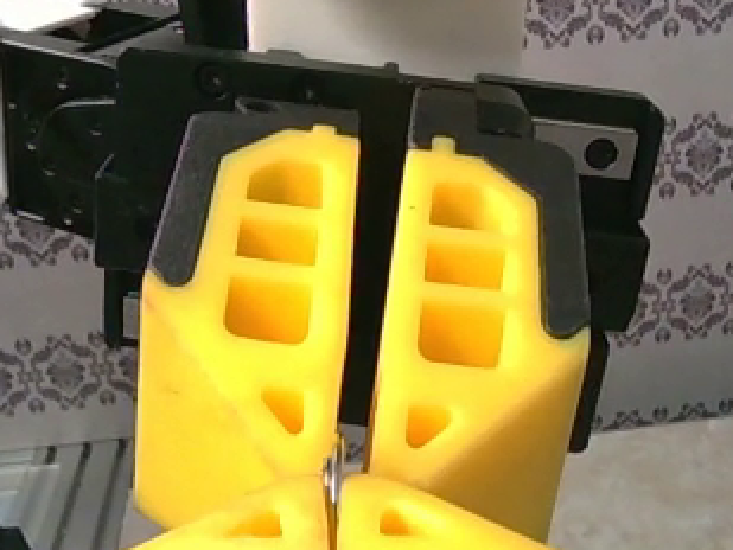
Is the spot at pixel <219, 437> or is the spot at pixel <36, 98> the farther one from the camera?
spot at pixel <36, 98>
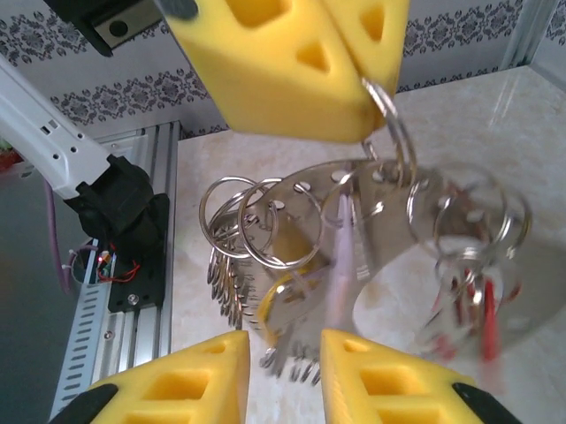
Is the spot at pixel <421, 271> or is the spot at pixel <299, 94> the farther one from the camera?
spot at pixel <421, 271>
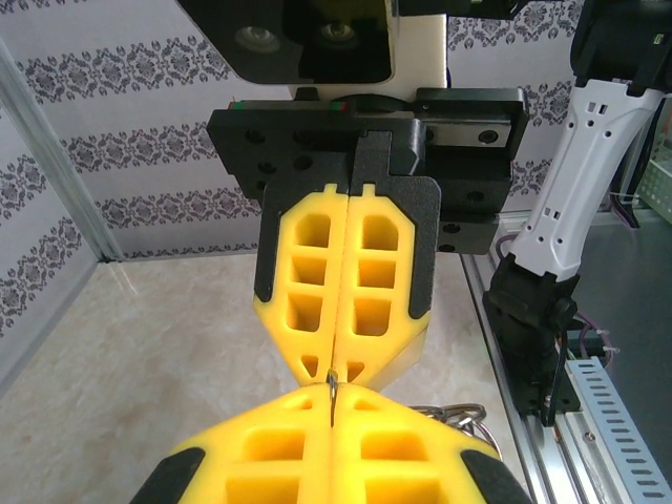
Is the spot at pixel <544, 330> or is the spot at pixel <528, 33> the farther one from the camera?
spot at pixel <528, 33>
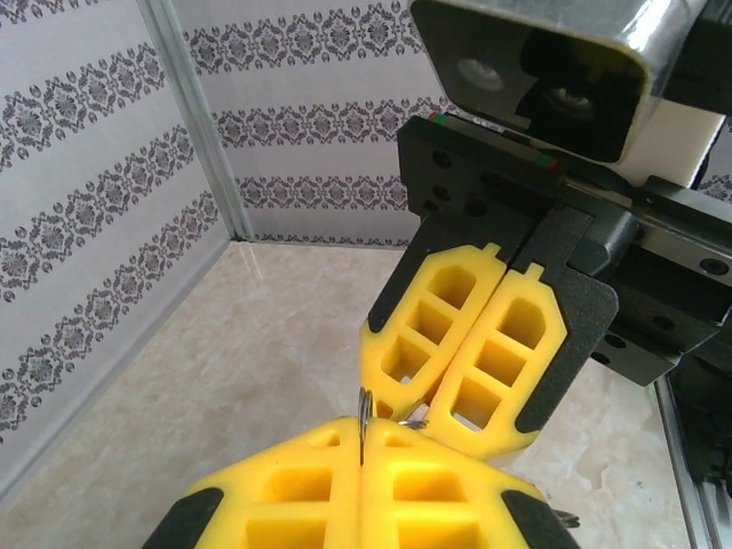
Is the spot at pixel <154, 64> or is the spot at pixel <682, 161> the farther one from the camera?
spot at pixel <154, 64>
